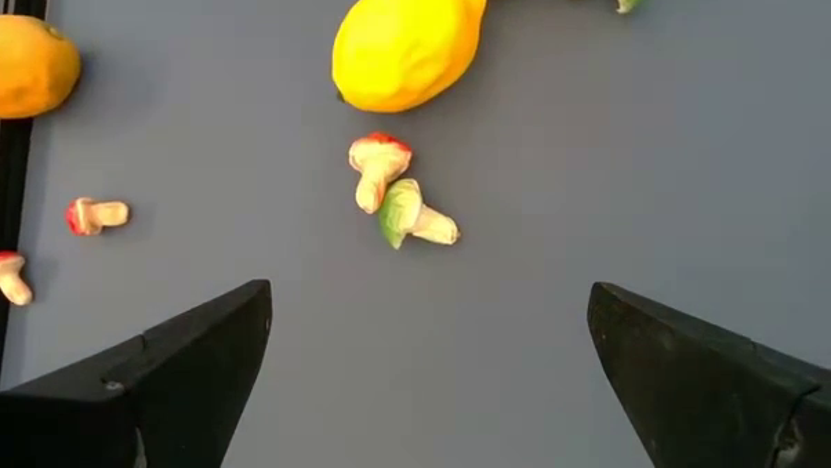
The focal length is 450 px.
Query: By how much, and which way, is the lemon off to the side of the gripper? Use millimetres. Use a full sentence.
Result: Measured left/right from the fingertips, the lemon sits 5mm to the left.
Query: the move, not forward, that aims the claw at the orange? Use millimetres. Use a full sentence.
Result: For a straight-on approach to the orange, shift the end effector 242mm to the left and 55mm up.
Query: Where along the depth axis is the orange, counting from the camera? Use millimetres. Use a full sentence.
Result: The distance between the camera and the orange comes out to 270mm.
Query: on the wrist cam picture how far up or down is the lemon from where the fingers aim
Use millimetres. Use a full sentence.
Result: On the wrist cam picture, the lemon is away from where the fingers aim, vertically, by 63mm up.
Query: Depth reading at the lemon? Use millimetres. Use a full sentence.
Result: In this image, the depth of the lemon is roughly 174mm.
